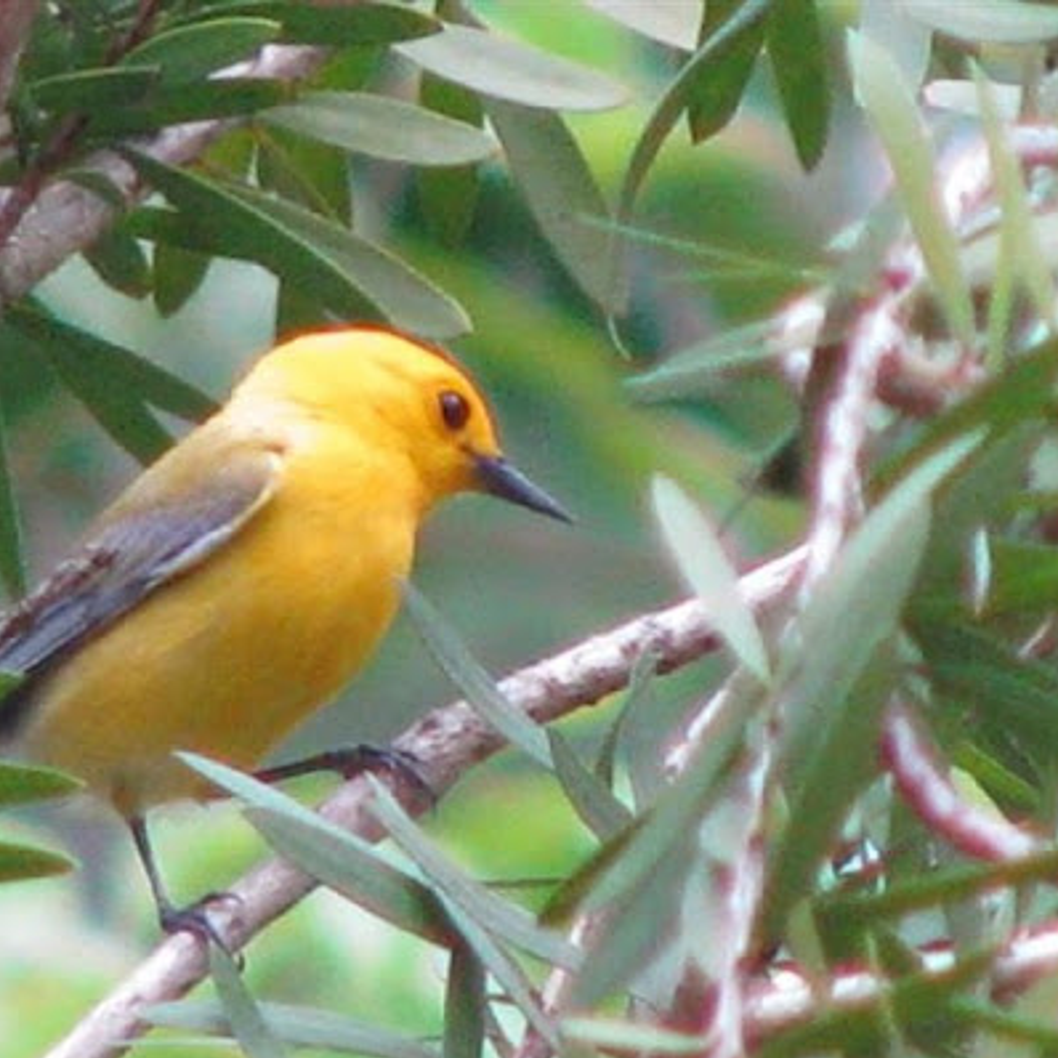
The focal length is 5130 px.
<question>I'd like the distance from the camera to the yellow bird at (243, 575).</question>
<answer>620 millimetres.</answer>
